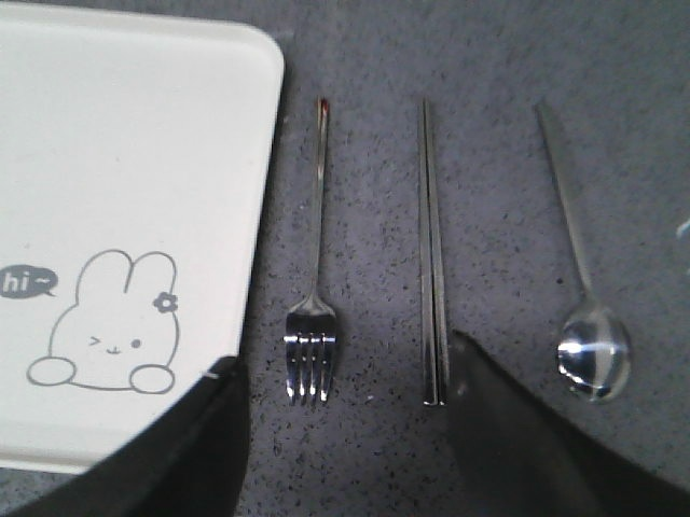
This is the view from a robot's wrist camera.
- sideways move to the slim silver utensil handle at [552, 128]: Right: 12.4 centimeters
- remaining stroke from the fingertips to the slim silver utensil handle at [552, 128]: 23.4 centimeters
